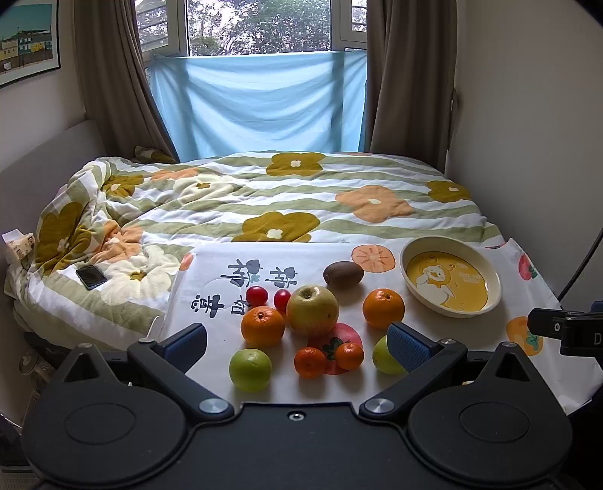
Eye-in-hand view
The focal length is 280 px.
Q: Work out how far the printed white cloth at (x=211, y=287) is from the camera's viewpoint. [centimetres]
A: That's 46.4 centimetres.
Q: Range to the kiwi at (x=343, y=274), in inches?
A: Estimated at 17.4 inches.
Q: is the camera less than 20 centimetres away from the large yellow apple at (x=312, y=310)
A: No.
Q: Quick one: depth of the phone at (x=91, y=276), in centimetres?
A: It's roughly 74.7 centimetres from the lens.
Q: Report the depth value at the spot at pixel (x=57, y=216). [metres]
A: The spot at pixel (x=57, y=216) sits about 0.748 metres away.
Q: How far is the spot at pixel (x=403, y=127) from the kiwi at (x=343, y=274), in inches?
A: Close to 54.5 inches.
